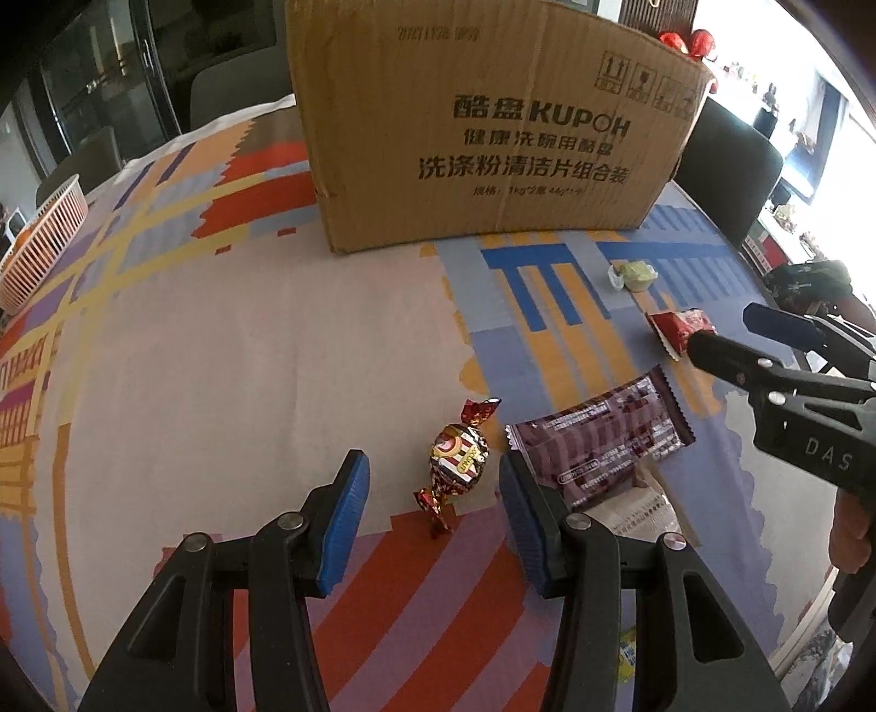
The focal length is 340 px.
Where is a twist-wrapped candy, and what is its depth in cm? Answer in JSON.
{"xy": [457, 458], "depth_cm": 11.9}
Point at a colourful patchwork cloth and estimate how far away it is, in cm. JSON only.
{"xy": [196, 369], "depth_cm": 15.0}
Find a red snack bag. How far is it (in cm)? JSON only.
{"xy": [673, 327], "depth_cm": 15.1}
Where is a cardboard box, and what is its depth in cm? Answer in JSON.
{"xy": [448, 117], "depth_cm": 11.9}
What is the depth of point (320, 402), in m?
0.145
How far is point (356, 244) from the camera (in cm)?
17.8
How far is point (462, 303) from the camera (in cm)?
17.3
